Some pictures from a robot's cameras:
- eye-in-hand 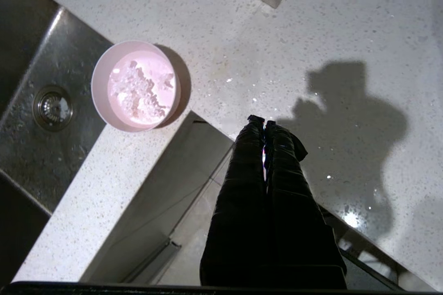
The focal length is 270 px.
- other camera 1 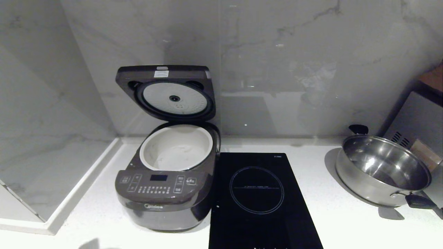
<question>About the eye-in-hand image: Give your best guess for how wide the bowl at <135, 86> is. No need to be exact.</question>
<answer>0.12 meters.</answer>
